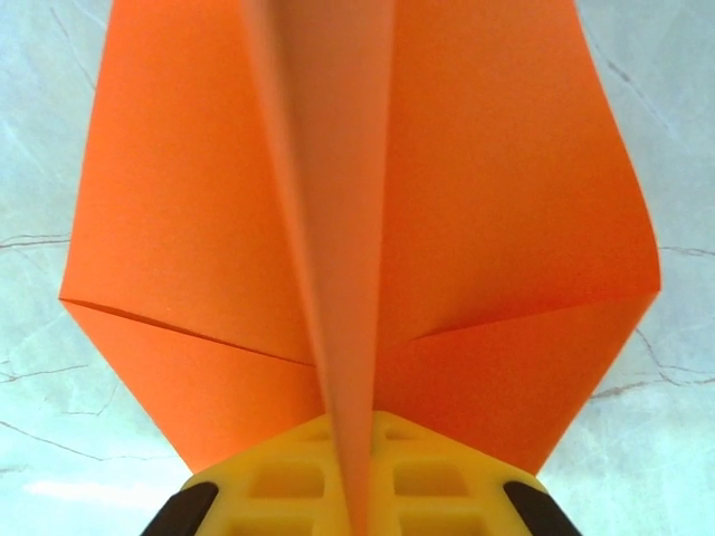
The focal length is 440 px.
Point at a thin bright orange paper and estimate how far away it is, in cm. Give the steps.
Position in the image: (353, 207)
Opposite edges: (68, 264), (657, 264)
Apparent span = 657 - 68 = 589 px
Real span ~ 10.9 cm
Distance from the camera = focal length * real span / apparent span = 440 * 10.9 / 589 = 8.1 cm
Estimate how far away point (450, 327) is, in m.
0.08
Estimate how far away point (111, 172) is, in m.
0.08
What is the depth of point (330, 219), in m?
0.08
